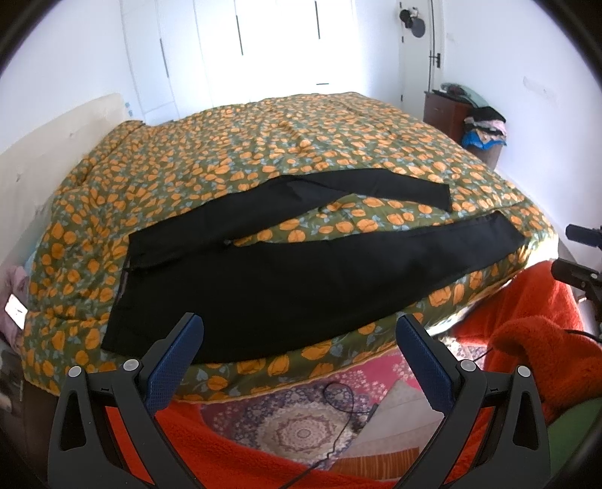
Determine whether the spot at [356, 234] or the spot at [220, 348] is closer to the camera. Answer: The spot at [220, 348].
distance camera the spot at [145, 304] Answer: Approx. 0.369m.
How far from the spot at [145, 304] is the spot at [461, 238]? Answer: Approx. 0.649m.
Is the spot at [461, 238] in front of the spot at [284, 442], as seen from the camera? Answer yes or no. Answer: Yes.
Let me know the depth of the spot at [185, 140]. Answer: Approx. 1.052m.
How far is the spot at [400, 123] from the spot at [185, 140]? Answer: Approx. 1.104m.
